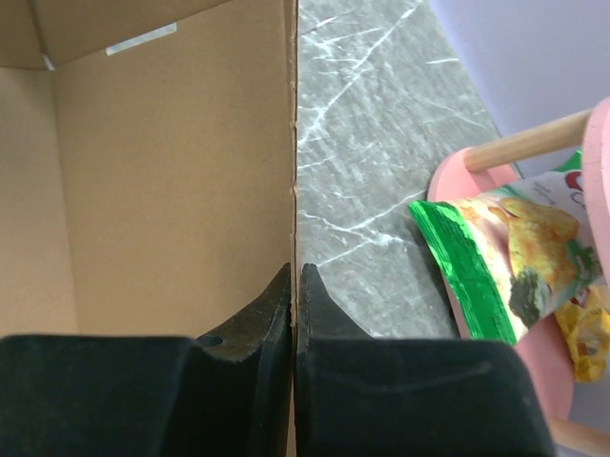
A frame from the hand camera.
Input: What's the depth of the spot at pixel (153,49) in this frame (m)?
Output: 0.190 m
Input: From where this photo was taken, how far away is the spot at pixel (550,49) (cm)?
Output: 45.2 cm
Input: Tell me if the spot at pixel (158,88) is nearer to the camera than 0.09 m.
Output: No
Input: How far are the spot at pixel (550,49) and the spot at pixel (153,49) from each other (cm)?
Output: 47.1 cm
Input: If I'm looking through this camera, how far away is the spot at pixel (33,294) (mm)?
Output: 243 mm
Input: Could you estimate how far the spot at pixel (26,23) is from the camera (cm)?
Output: 21.2 cm
